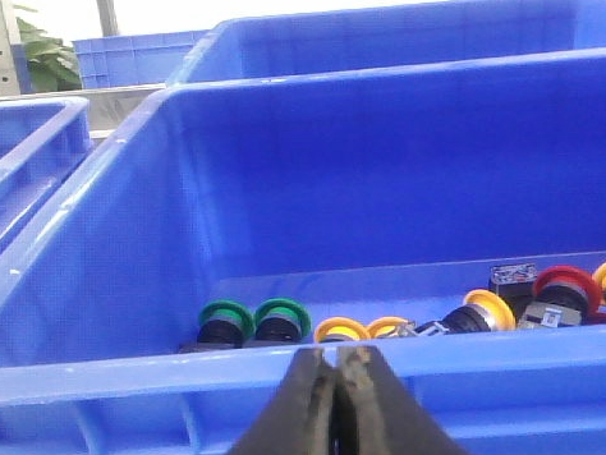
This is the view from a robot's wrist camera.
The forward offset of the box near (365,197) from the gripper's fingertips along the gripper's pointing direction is 0.356 meters.
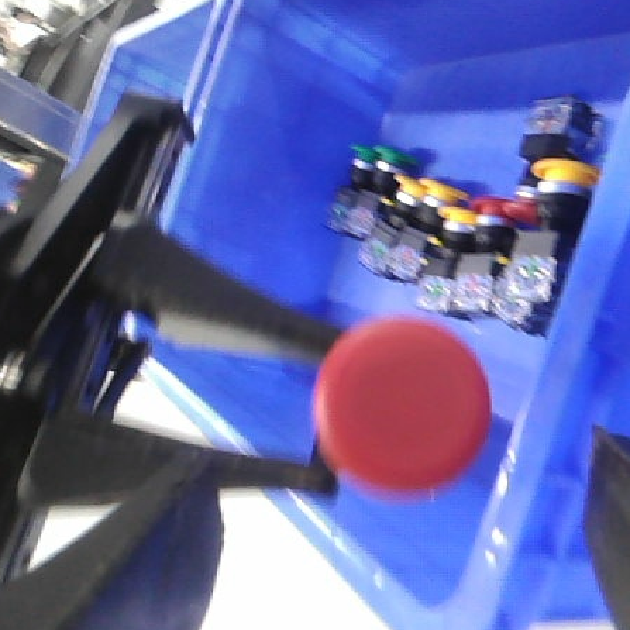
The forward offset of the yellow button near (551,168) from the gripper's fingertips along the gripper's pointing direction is 0.256 meters.
